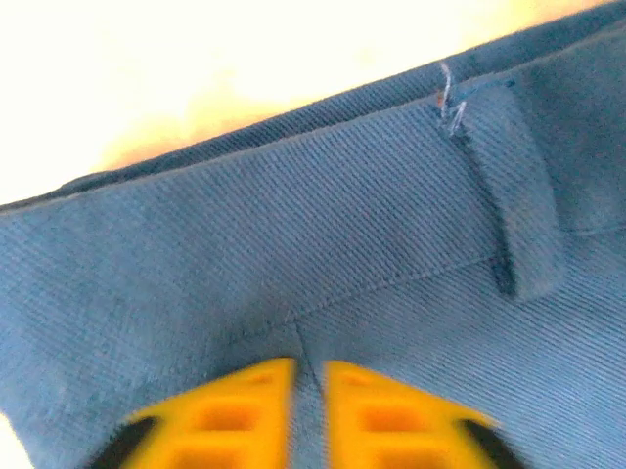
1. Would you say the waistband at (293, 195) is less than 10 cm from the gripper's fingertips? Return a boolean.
true
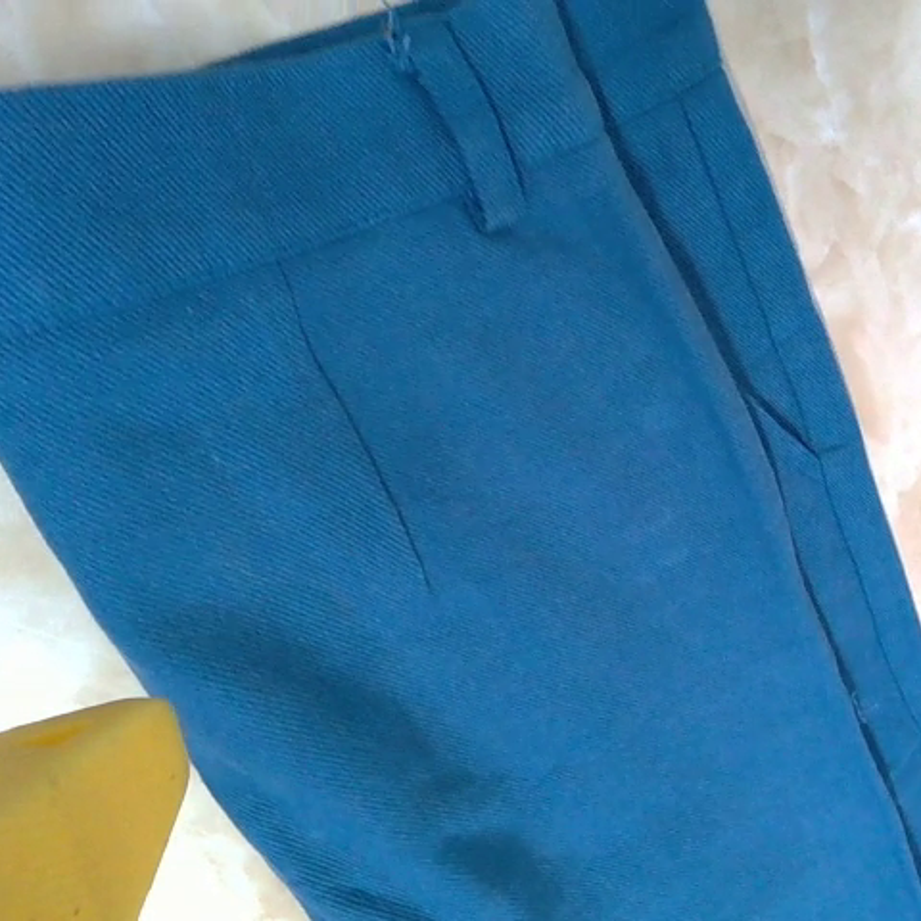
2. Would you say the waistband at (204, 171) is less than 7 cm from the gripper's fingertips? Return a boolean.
false
